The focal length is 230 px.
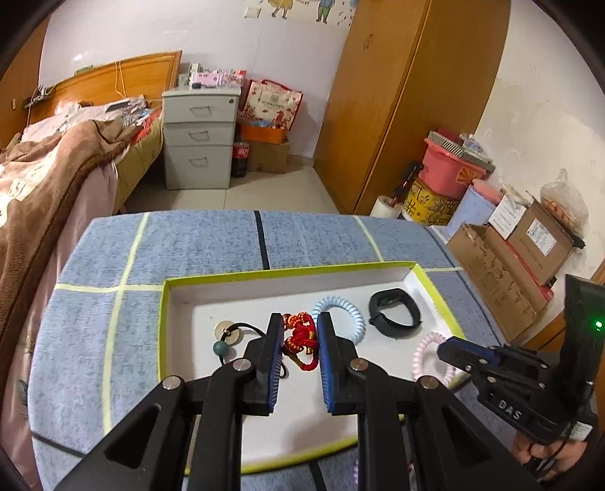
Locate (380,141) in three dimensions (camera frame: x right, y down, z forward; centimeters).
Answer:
(35.5, -51.6, 87.4)

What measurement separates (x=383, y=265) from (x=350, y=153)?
1050 mm

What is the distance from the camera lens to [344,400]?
6.2cm

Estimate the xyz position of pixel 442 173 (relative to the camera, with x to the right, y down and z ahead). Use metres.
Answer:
(0.622, -0.372, 0.815)

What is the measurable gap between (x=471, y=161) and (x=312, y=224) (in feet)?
2.991

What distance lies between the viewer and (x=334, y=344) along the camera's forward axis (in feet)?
0.291

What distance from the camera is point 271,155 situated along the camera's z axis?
1.400 metres

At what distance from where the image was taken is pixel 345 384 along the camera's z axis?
6.9 cm

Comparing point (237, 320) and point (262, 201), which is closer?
point (237, 320)

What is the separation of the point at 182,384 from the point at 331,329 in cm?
6.6

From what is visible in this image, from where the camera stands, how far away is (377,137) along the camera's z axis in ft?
2.873

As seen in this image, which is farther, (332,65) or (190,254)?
(332,65)

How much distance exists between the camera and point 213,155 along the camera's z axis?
1089mm

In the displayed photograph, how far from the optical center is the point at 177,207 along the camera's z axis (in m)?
1.072

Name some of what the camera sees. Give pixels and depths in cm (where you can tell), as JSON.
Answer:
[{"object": "wooden wardrobe", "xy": [397, 94], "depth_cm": 70.6}, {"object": "bed", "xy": [57, 170]}]

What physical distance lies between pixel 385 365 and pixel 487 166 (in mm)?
1109

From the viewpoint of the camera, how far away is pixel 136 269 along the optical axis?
20.3 cm

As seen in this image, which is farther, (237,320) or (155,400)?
(237,320)
